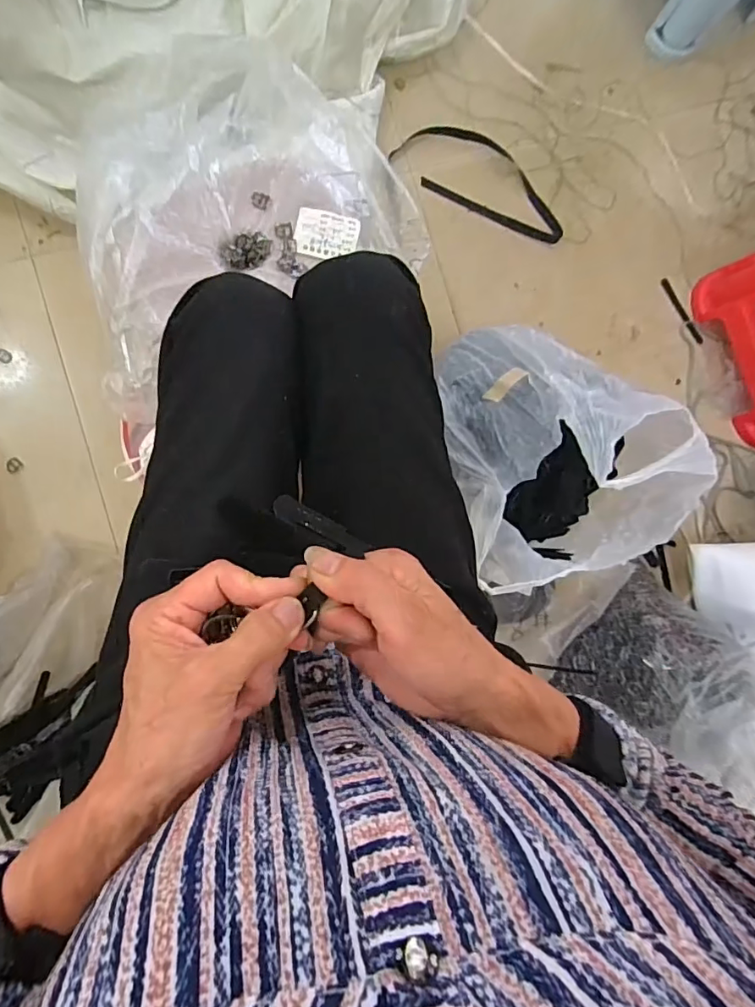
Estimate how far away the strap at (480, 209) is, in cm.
83.9
